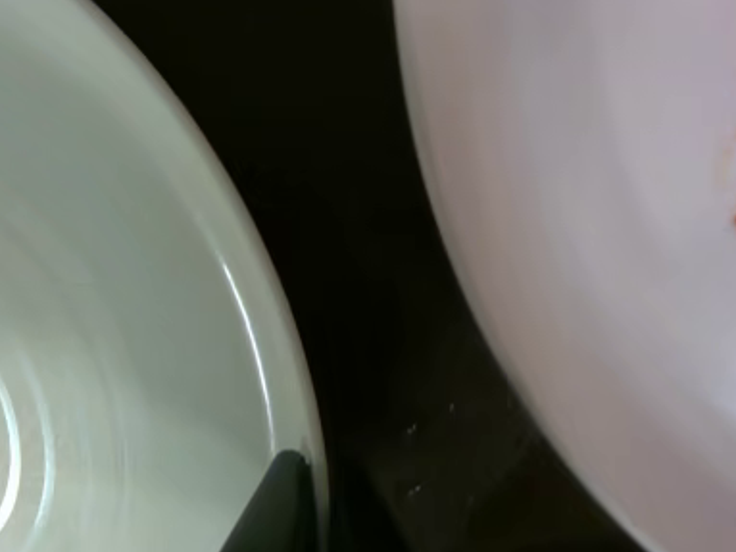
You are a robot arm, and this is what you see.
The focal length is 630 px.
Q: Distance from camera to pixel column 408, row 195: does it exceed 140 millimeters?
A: no
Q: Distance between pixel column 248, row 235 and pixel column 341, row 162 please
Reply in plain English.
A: I get 19 millimeters.
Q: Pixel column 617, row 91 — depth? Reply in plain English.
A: 89 millimeters or so.
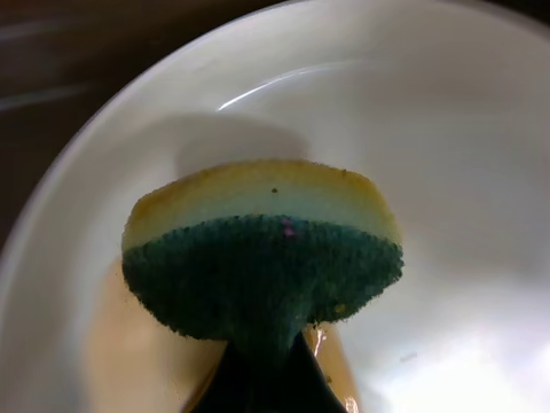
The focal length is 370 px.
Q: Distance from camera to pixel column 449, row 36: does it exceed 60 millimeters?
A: yes
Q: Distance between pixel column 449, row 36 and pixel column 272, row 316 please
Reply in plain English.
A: I get 92 millimeters.
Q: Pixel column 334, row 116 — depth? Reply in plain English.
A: 106 millimeters or so.
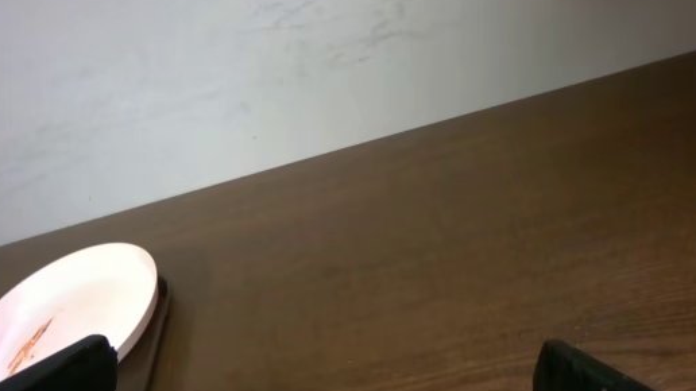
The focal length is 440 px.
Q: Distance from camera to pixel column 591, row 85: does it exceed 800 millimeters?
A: no
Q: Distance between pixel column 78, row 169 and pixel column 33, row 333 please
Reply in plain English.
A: I get 275 millimeters.
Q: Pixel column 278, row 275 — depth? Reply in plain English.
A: 407 millimeters or so.
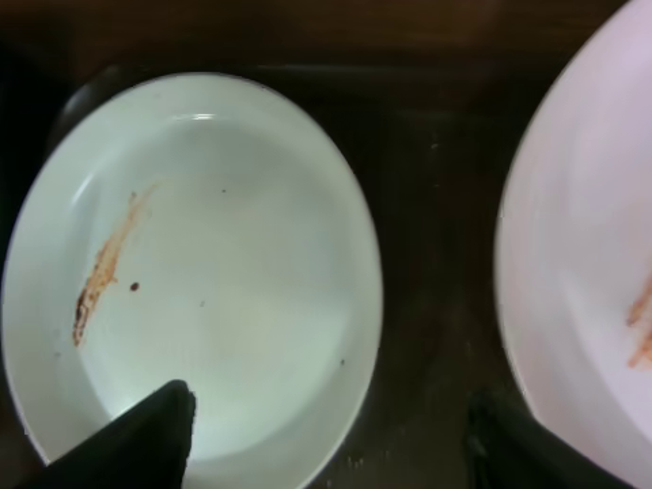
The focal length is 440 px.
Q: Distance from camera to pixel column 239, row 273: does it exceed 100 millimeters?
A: yes
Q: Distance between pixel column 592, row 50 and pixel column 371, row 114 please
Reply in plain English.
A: I get 82 millimeters.
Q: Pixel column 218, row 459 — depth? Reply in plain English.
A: 188 millimeters or so.
